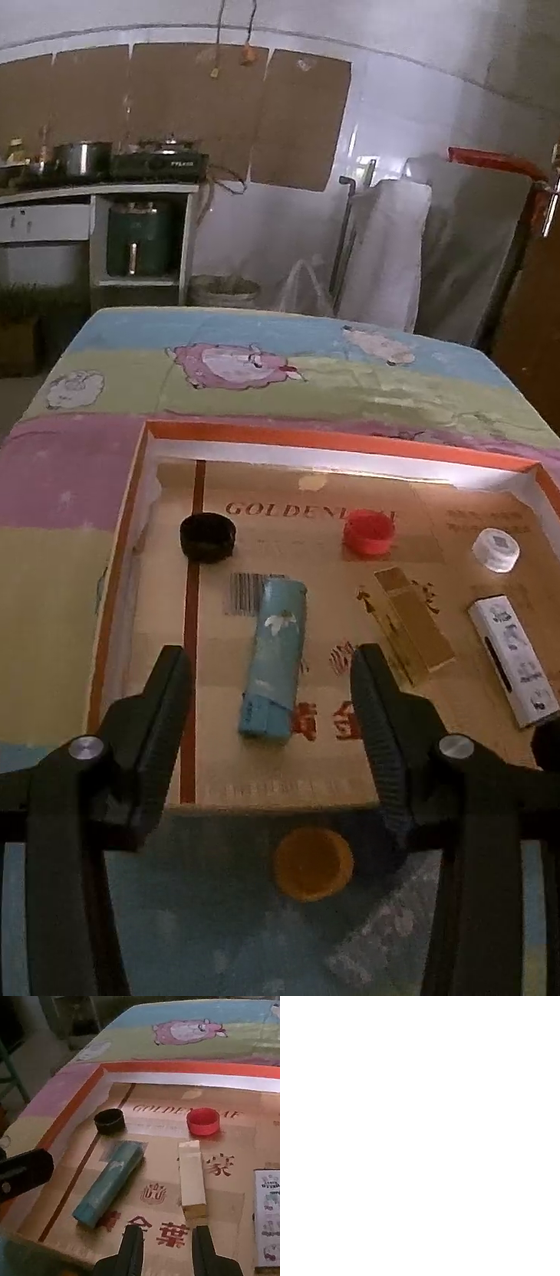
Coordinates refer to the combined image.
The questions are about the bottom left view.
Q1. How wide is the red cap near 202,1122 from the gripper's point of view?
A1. 1.2 inches.

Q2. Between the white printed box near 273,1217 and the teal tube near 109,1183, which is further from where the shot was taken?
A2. The teal tube.

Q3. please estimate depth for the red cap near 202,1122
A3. 10.4 inches.

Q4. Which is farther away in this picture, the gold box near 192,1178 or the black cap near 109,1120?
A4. The black cap.

